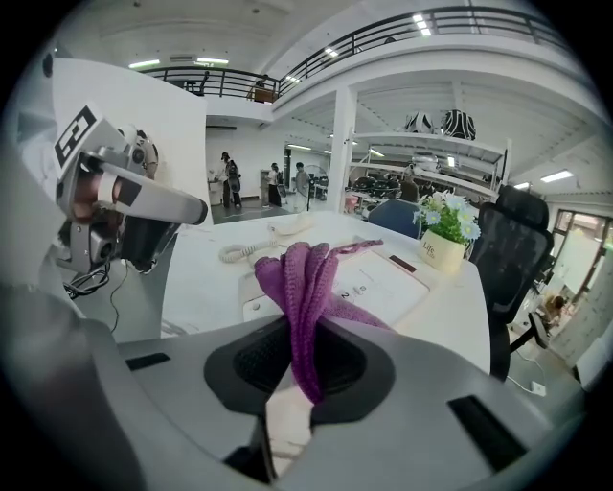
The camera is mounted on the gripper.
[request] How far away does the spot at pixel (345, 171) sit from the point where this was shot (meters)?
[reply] around 2.055 metres
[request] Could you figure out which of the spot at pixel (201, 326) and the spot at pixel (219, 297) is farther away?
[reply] the spot at pixel (219, 297)
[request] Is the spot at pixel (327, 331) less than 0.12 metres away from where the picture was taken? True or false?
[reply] true
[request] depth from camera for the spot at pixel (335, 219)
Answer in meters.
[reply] around 0.633 metres
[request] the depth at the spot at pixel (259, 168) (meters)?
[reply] around 4.663 metres
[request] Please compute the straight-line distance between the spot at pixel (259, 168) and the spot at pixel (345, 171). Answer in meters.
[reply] around 3.761 metres
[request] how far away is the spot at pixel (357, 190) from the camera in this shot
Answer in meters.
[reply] around 1.996 metres
